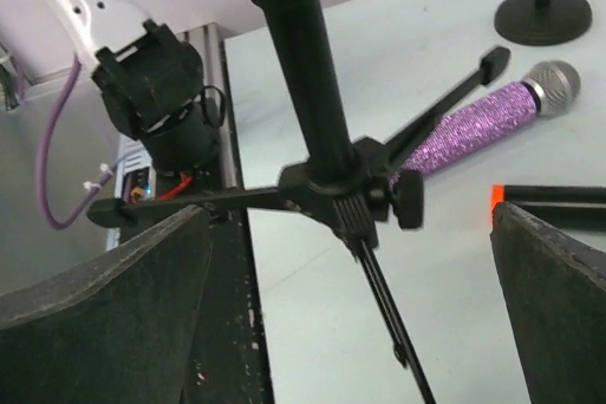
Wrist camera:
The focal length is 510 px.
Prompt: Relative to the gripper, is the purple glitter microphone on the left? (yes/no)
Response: No

